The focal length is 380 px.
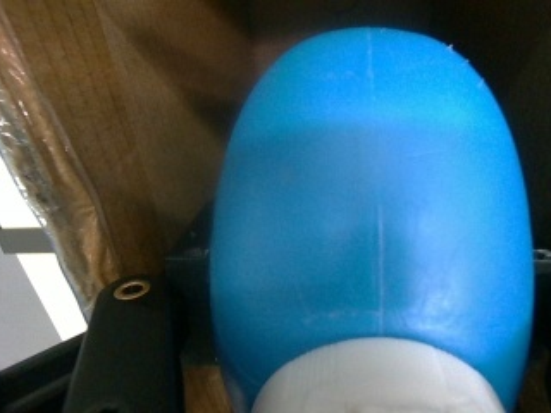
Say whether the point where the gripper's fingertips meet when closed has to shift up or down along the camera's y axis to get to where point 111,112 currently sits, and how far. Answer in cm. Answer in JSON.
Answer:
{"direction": "up", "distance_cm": 2.6}

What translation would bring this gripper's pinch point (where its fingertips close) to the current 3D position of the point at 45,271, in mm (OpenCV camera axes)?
(-196, 42, 191)

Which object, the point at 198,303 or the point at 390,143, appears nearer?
the point at 390,143

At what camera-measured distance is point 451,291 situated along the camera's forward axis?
0.197ft

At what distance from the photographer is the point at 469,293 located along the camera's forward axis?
0.06m

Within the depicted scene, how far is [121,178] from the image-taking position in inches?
3.13

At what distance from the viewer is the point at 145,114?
8.8 cm

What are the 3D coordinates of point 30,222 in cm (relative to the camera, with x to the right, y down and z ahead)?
(-17.5, 1.2, 28.4)

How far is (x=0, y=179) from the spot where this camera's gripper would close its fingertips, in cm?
26.1

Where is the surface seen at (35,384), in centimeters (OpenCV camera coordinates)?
(-4.7, 3.5, 7.7)

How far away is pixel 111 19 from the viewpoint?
0.250 ft

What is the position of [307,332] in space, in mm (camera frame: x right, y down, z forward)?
(5, 21, 63)

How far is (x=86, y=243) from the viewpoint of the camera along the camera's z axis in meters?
0.07

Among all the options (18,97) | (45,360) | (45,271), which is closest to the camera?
(18,97)

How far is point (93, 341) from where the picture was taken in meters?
0.07

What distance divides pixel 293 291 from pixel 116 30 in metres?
0.06

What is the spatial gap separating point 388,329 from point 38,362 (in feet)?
0.23

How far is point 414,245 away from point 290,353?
2.8 centimetres

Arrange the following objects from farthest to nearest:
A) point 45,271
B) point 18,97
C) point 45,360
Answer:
point 45,271 > point 45,360 > point 18,97

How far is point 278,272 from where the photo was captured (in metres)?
0.07

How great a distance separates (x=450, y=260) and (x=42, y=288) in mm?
335

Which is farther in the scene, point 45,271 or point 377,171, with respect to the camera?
point 45,271

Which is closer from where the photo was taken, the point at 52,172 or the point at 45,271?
the point at 52,172

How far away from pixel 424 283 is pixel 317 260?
18mm

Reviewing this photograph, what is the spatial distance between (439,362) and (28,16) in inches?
3.16

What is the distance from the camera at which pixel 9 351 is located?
1.30 m

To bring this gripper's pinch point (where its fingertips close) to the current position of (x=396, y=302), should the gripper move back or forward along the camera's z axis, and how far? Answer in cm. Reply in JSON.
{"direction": "back", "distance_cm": 5.2}
